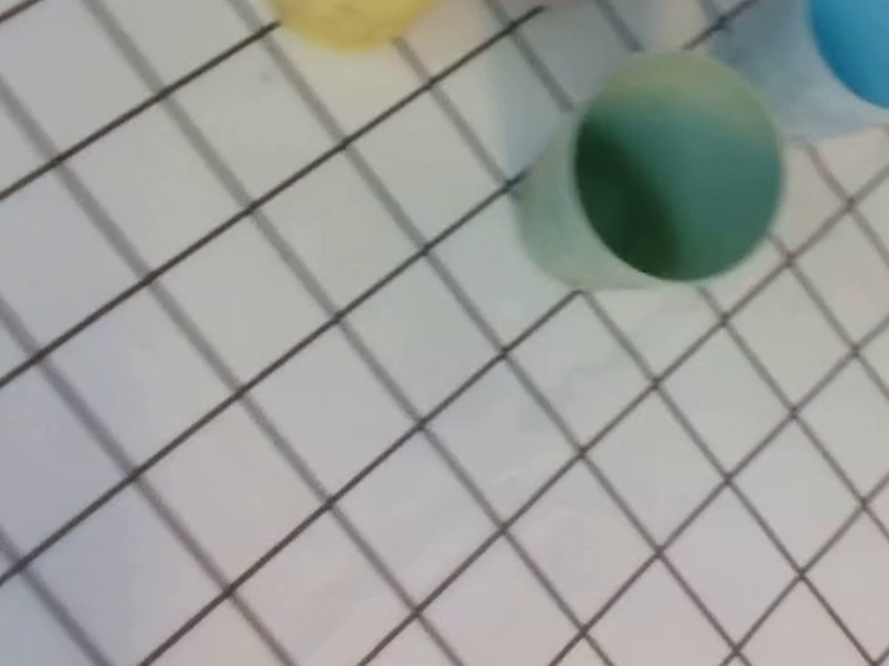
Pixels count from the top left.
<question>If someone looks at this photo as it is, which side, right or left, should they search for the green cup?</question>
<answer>right</answer>
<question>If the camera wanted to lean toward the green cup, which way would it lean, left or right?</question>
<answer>right</answer>
